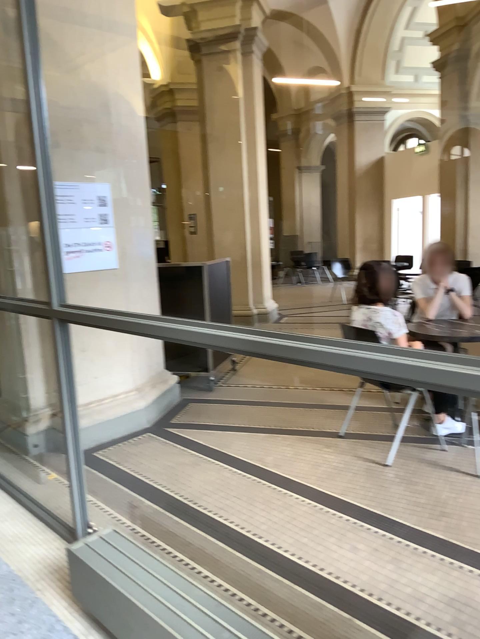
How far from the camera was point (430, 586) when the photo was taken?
2141 mm

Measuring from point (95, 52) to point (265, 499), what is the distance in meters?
3.15

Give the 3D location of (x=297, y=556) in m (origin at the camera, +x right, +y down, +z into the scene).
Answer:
(0.25, 1.07, 2.38)

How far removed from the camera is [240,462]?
3.36 m

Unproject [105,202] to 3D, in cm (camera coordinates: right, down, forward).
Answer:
(-97, -83, 380)

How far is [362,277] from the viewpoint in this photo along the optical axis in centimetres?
323

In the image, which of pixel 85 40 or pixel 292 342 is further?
pixel 85 40

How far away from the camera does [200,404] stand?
4.47 m

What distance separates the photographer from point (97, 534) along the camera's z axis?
2.10 metres

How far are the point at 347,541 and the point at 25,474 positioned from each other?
201cm

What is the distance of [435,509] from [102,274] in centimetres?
261

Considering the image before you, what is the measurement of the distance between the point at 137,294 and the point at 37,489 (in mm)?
1644

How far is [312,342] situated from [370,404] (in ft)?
10.4

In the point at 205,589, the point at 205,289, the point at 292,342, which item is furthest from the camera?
the point at 205,289

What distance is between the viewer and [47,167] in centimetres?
222

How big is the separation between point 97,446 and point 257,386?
1.63 metres

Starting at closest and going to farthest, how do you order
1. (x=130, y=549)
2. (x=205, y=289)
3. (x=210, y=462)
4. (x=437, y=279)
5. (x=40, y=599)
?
(x=130, y=549)
(x=40, y=599)
(x=210, y=462)
(x=437, y=279)
(x=205, y=289)

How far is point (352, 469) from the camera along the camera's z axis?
10.4 ft

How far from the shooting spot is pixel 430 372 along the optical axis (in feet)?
3.63

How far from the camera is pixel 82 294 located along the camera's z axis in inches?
146

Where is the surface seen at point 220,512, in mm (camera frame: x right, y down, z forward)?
(-110, 1021, 2789)

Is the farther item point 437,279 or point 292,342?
point 437,279
